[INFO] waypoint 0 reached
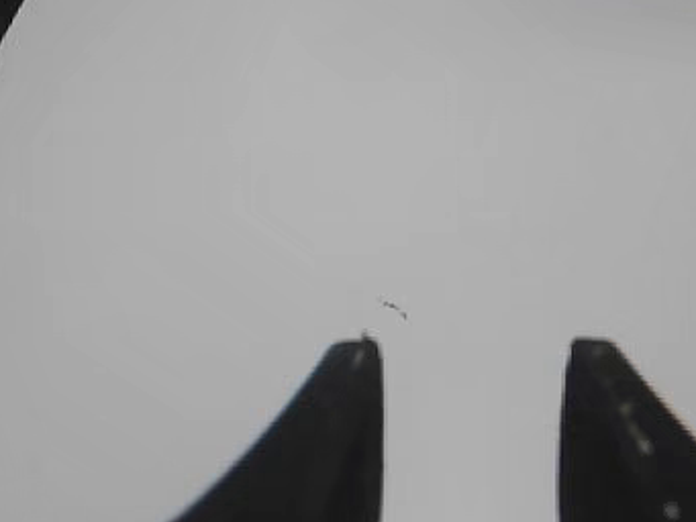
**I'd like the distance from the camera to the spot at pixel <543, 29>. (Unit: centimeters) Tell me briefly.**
Around 50.3 cm.

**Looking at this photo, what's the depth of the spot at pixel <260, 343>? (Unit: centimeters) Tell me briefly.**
About 41.4 cm.

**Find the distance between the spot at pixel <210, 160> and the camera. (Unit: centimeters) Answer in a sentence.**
I'd estimate 47.8 cm.

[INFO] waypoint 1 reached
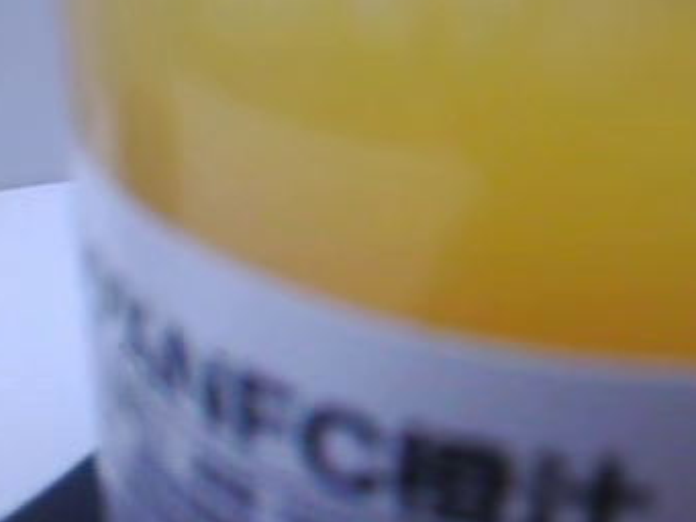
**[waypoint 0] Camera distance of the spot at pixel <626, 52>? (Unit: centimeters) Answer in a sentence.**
The spot at pixel <626, 52> sits about 48.6 cm away.

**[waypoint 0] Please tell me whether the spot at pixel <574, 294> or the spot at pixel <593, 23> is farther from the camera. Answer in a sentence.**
It would be the spot at pixel <593, 23>.

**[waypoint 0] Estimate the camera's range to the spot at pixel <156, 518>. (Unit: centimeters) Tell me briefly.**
Close to 37.7 cm.

